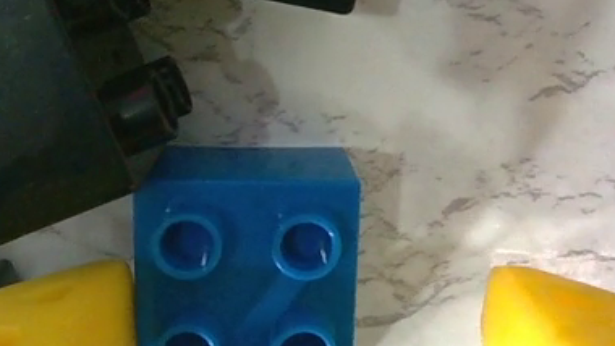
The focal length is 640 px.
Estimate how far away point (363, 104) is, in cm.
10.6
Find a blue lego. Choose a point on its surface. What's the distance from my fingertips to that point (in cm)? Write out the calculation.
Where the fingertips would meet: pixel (310, 294), depth ≈ 9.5 cm
Blue lego: pixel (246, 233), depth ≈ 8.7 cm
Ahead = object depth − fingertip depth = 8.7 − 9.5 = -0.8 cm
Right of the fingertips ≈ -0.9 cm
Down from the fingertips ≈ -1.1 cm
Total distance = √(ahead² + right² + down²) = √((-0.8)² + (-0.9)² + (-1.1)²) = 1.6 cm
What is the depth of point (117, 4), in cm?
7.8
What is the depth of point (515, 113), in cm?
10.8
